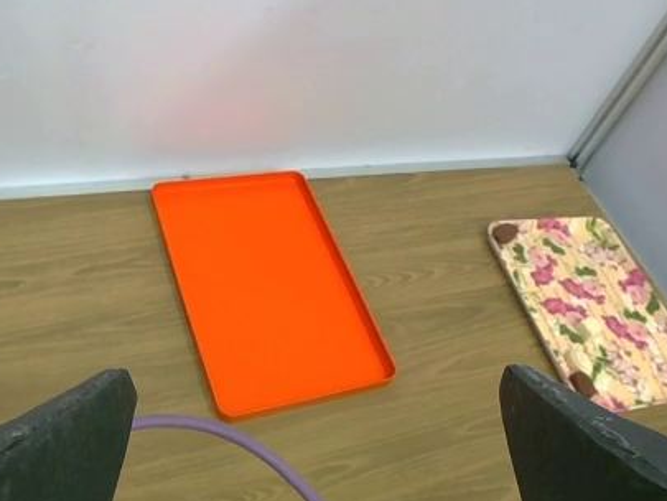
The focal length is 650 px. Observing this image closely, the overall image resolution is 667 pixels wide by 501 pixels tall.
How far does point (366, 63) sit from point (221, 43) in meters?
0.18

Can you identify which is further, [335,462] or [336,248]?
[336,248]

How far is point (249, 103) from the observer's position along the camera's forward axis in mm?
770

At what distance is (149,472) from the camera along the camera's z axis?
56.4cm

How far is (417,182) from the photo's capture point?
3.041 feet

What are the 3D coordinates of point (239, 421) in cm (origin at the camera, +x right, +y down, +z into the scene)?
(-9.3, 16.8, 62.0)

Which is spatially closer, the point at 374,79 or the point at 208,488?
the point at 208,488

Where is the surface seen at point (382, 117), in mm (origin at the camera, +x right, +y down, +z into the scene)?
(65, -174, 869)

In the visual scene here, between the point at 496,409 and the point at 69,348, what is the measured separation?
458 millimetres

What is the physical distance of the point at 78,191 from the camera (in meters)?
0.76

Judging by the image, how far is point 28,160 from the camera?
2.353ft

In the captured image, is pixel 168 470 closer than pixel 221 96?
Yes

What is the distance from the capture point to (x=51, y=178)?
2.452 ft

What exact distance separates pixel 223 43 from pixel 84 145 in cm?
19.4

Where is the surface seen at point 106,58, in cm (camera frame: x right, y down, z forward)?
(-23.0, -19.3, 66.1)

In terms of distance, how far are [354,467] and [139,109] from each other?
449mm

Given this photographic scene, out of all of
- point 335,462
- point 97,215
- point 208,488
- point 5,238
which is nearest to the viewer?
point 208,488

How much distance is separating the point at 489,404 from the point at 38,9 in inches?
23.77

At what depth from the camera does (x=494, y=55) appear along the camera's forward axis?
2.814 feet

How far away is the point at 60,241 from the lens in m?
0.70

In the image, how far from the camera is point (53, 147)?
0.72 metres

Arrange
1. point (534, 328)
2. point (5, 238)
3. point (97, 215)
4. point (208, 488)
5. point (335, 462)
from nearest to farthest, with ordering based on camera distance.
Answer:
point (208, 488) → point (335, 462) → point (5, 238) → point (97, 215) → point (534, 328)

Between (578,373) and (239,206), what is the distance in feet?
1.51
